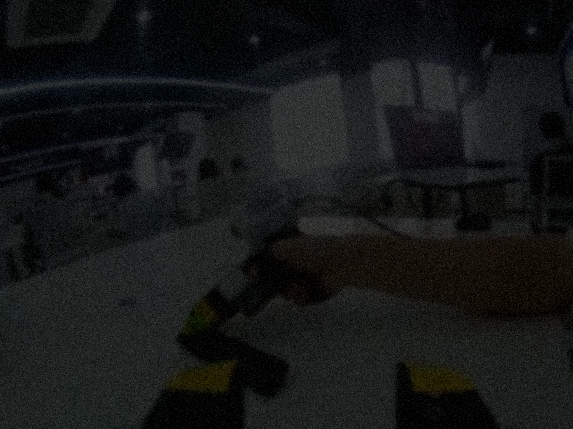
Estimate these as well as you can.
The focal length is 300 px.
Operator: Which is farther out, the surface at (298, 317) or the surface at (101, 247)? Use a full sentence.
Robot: When the surface at (298, 317) and the surface at (101, 247) are compared by camera distance, the farther is the surface at (101, 247).
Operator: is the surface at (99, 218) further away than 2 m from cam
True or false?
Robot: true
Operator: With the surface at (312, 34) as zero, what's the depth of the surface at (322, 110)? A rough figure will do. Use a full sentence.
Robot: How much farther the surface at (322, 110) is than the surface at (312, 34) from the camera: 1.3 m.
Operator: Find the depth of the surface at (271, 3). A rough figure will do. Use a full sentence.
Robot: The camera is separated from the surface at (271, 3) by 2.9 m.
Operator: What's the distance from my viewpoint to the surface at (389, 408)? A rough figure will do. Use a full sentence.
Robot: The camera's distance to the surface at (389, 408) comes out to 0.2 m.
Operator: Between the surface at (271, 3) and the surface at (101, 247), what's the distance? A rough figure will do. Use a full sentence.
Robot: The surface at (271, 3) and the surface at (101, 247) are 3.2 m apart.
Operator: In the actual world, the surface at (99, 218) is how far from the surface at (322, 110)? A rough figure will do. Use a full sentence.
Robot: The distance separating the surface at (99, 218) and the surface at (322, 110) is roughly 4.0 m.
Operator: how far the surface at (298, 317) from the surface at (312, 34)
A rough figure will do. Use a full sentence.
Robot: The estimated distance from the surface at (312, 34) to the surface at (298, 317) is 4.4 m.
